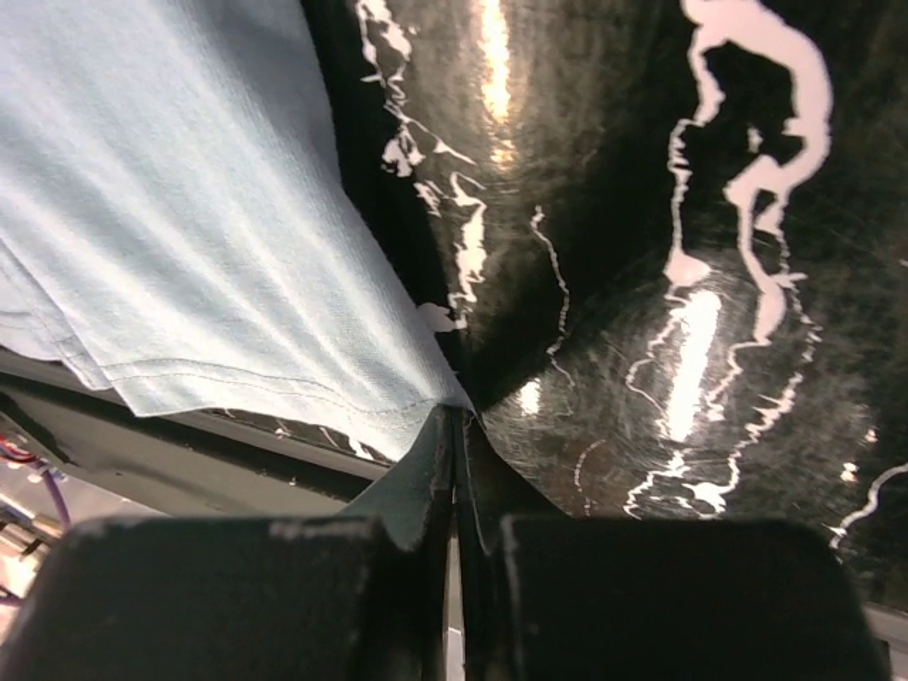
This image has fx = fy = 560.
- the grey-blue cloth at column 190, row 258 depth along approach from the jaw tips: 0.025 meters
- the grey-blue cloth lateral position vs fingertips: 0.066 meters left
